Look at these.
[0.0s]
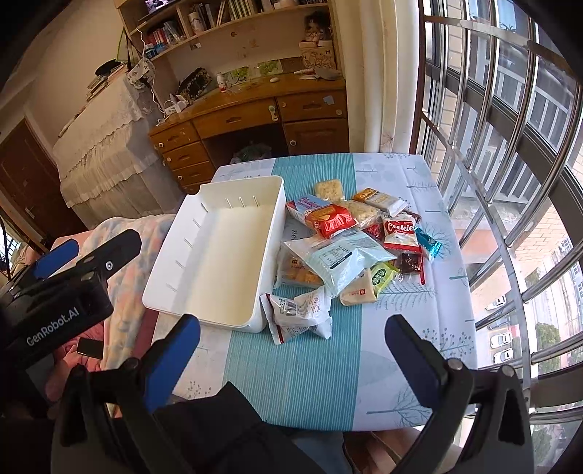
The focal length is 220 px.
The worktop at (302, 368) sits 13.0 inches from the camera.
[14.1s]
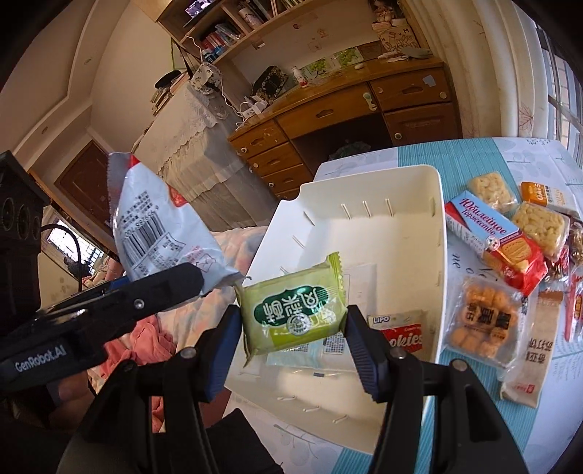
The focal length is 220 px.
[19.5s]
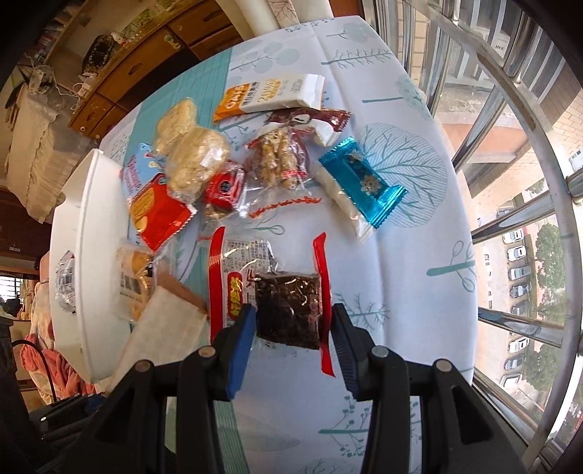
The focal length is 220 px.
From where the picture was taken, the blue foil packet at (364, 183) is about 5.7 inches away.
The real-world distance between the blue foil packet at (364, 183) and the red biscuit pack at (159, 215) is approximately 7.1 inches.
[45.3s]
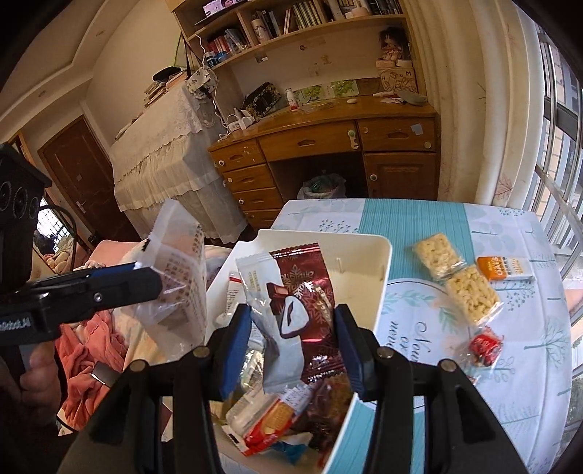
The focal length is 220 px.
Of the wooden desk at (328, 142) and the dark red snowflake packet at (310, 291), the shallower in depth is the dark red snowflake packet.
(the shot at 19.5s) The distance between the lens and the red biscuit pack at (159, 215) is 7.1 inches.
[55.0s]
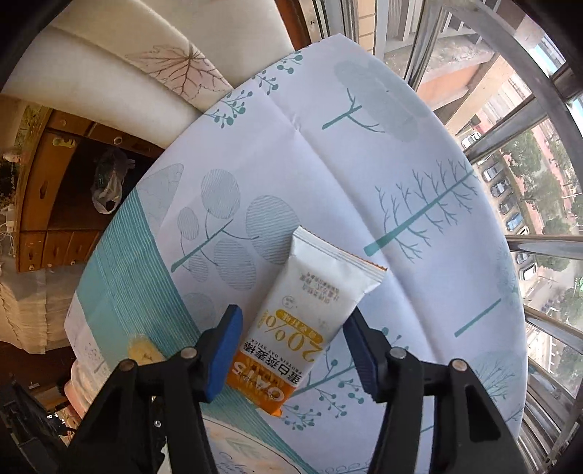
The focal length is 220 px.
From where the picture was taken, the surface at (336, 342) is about 5.2 inches away.
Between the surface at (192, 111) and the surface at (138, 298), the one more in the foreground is the surface at (192, 111).
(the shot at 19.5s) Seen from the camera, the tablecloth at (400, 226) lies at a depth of 6.3 inches.
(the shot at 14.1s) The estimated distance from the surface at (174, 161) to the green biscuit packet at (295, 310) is 66.2 inches.
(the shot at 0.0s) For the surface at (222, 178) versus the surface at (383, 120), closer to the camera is the surface at (383, 120).
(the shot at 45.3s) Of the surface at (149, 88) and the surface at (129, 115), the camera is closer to the surface at (149, 88).
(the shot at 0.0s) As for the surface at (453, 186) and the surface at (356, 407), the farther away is the surface at (453, 186).
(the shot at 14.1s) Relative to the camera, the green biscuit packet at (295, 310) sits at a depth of 4.3 inches.
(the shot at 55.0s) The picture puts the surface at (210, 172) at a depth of 5.6 inches.
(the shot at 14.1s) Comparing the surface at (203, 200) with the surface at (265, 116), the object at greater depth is the surface at (203, 200).
